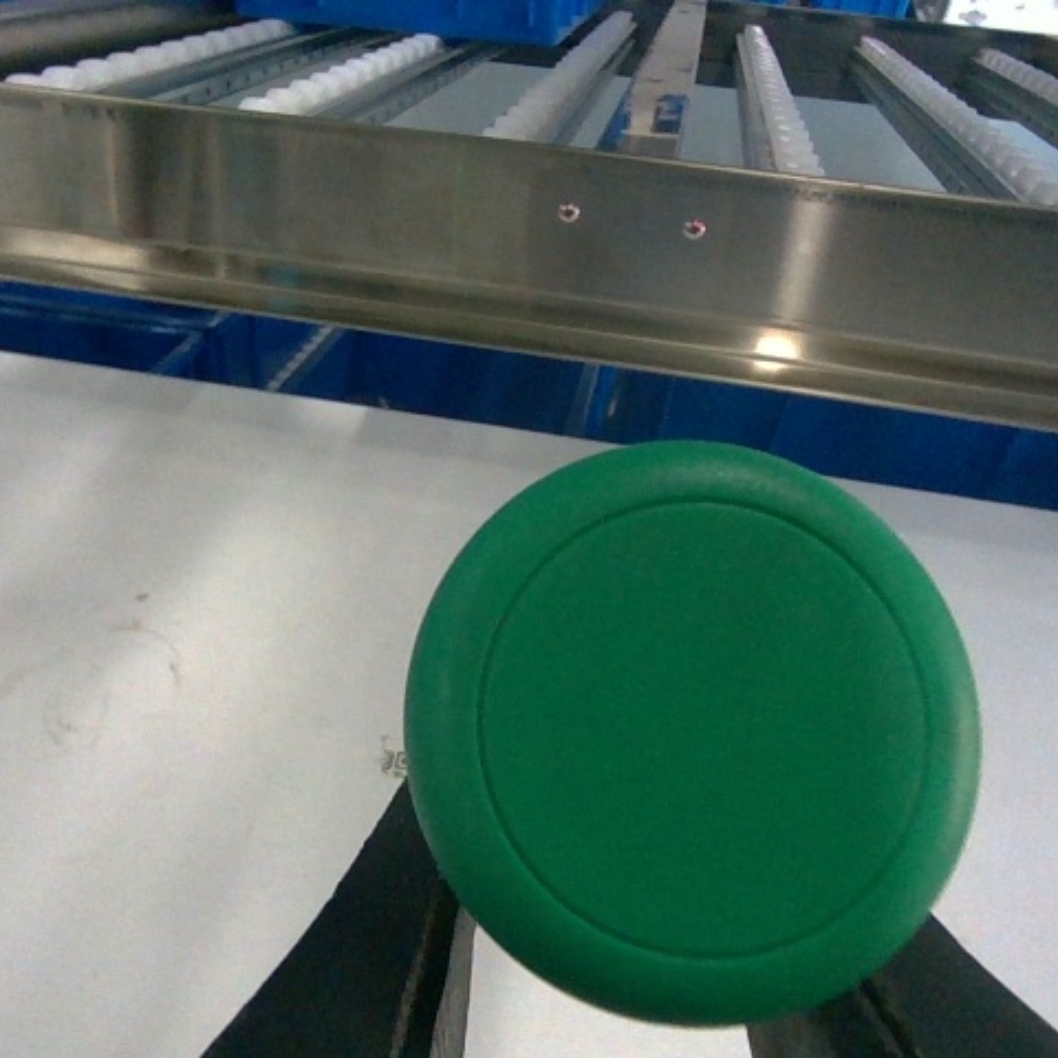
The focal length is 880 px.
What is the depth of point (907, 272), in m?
0.380
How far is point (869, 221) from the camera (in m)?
0.369
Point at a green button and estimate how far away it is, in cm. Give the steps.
Pixel: (693, 730)
Opposite edges: (404, 733), (979, 733)
Span in pixels = 979 − 404 = 575 px
Actual span ≈ 4.1 cm
Distance from the camera = focal length × actual span / span in pixels = 880 × 4.1 / 575 = 6.3 cm
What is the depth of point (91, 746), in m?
0.363
